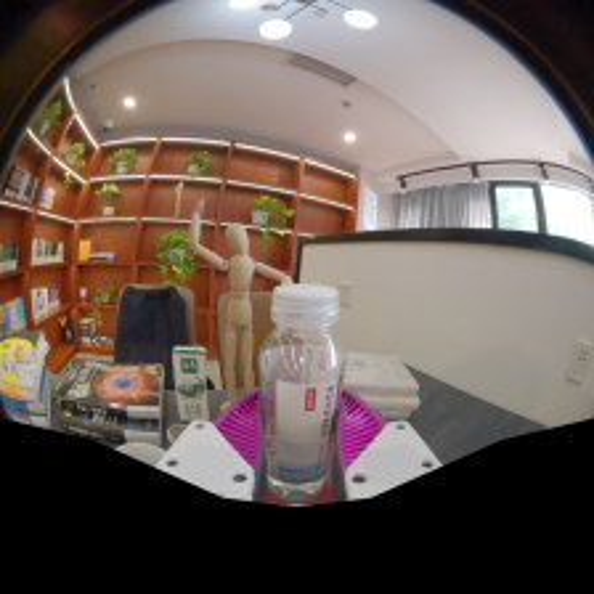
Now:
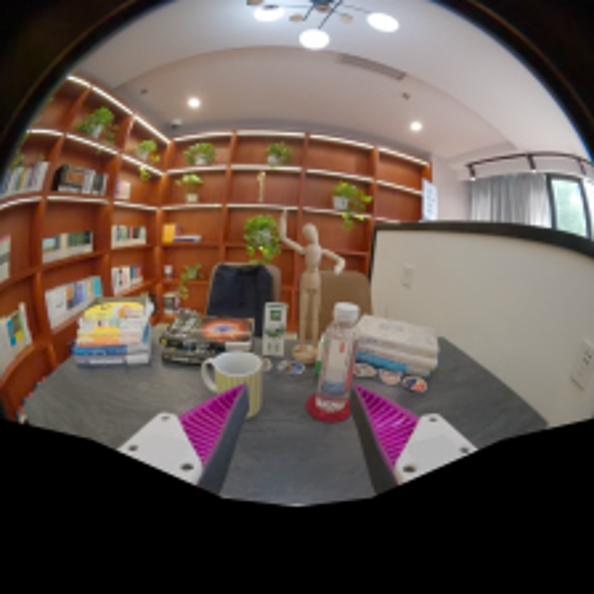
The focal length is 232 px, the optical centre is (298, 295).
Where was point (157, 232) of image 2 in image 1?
[74, 248]
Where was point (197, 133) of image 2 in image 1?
[124, 138]
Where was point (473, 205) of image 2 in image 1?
[401, 217]
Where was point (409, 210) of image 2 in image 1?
[332, 224]
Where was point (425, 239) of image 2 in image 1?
[367, 252]
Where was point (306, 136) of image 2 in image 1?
[231, 145]
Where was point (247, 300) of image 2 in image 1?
[158, 332]
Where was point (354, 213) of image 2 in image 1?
[274, 228]
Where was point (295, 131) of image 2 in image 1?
[221, 139]
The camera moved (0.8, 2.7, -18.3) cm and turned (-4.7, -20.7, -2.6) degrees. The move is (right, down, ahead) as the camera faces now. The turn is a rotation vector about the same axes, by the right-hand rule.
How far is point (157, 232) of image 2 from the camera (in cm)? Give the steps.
Same point in image 1: (74, 248)
Lens distortion: too large to triangulate
Depth by eye ≈ 225.1 cm
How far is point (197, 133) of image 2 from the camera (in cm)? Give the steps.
Same point in image 1: (124, 138)
Lens distortion: too large to triangulate
Depth by eye ≈ 192.0 cm
